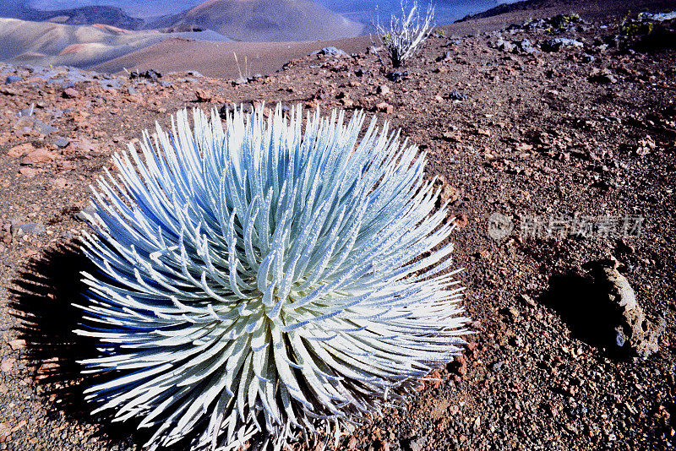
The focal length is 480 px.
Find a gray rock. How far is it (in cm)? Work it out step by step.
Pixel: (629, 313)
Edges: (601, 264), (651, 353)
Size in the image = √((651 − 601)² + (353 − 264)²) = 102 px
Physical size ≈ 14.0 cm
Depth = focal length × physical size ÷ size in the image = 480 × 14.0 ÷ 102 = 65.9 cm
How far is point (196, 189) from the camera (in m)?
0.56
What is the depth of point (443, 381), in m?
0.62
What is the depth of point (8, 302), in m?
0.68
